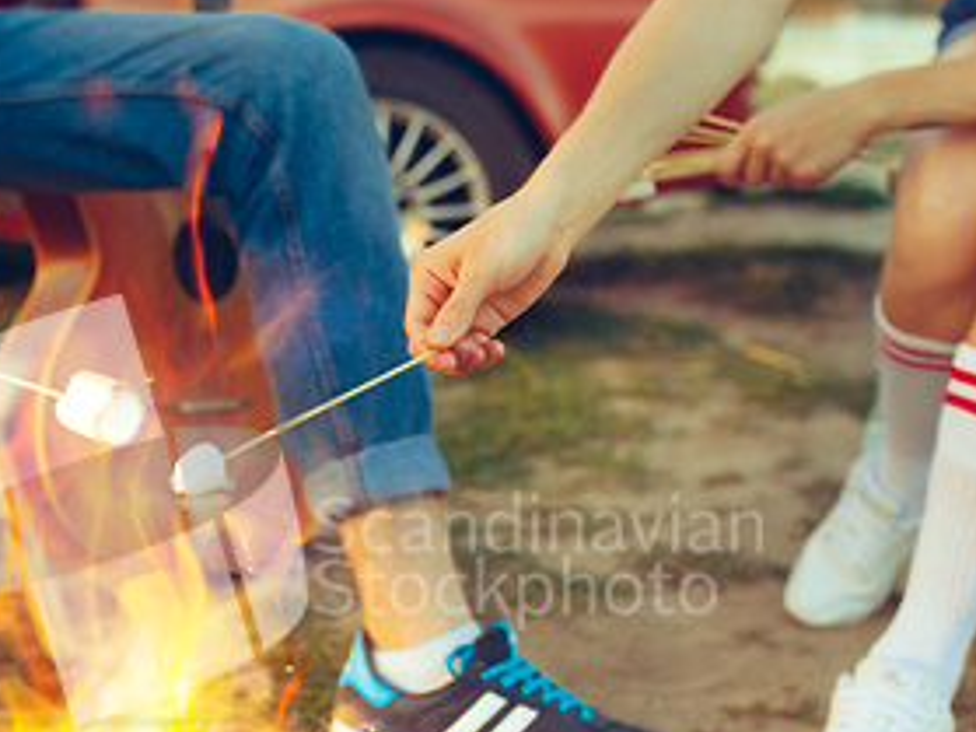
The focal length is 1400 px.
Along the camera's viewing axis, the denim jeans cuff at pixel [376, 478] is 115.5 cm out.
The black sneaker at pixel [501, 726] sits 118.3 cm from the camera.
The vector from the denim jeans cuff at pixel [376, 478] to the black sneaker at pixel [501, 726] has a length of 23.6 cm.
